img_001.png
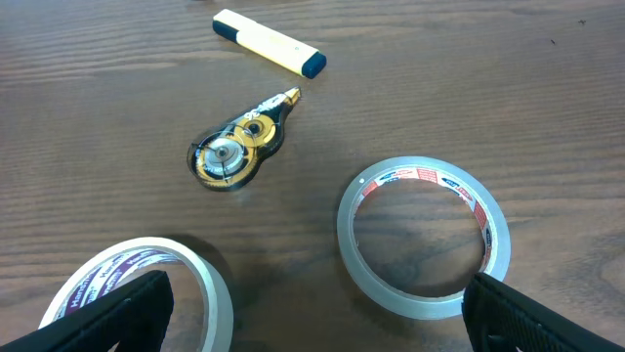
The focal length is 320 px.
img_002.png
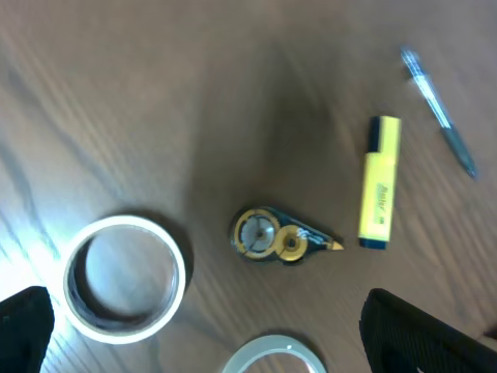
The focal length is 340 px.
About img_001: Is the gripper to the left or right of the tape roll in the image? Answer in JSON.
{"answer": "left"}
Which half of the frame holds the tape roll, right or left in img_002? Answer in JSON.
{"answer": "left"}
